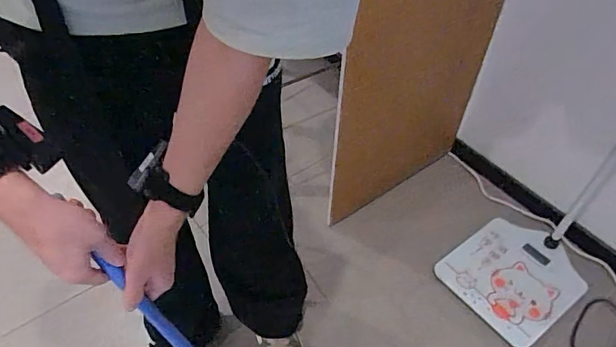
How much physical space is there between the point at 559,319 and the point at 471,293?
217mm

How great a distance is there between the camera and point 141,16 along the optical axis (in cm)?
55.5

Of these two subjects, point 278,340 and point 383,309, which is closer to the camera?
point 278,340

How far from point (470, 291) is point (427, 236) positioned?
0.19m

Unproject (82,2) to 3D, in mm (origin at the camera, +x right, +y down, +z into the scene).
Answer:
(-253, -191, 528)

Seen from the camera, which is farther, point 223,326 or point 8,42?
point 223,326

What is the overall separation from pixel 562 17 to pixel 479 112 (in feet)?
1.01

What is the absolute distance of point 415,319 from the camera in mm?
1158

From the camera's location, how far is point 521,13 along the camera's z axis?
1.26m

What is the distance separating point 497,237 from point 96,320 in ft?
3.36

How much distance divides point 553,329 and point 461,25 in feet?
2.46

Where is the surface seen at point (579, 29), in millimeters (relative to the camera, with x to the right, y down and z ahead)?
(609, -322, 1099)

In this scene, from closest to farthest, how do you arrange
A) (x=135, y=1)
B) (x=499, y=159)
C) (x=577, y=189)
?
1. (x=135, y=1)
2. (x=577, y=189)
3. (x=499, y=159)

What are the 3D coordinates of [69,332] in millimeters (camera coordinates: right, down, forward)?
(-561, 372, 1076)

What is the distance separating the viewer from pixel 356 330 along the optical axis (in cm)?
114.8

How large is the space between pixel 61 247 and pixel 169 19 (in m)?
0.29

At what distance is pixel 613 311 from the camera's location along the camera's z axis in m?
1.15

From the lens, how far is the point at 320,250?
129.7 cm

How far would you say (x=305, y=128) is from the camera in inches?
58.52

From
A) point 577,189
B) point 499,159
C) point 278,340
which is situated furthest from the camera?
point 499,159

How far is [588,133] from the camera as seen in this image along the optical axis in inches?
42.68

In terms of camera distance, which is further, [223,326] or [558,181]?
[558,181]

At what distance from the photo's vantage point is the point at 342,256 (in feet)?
4.26
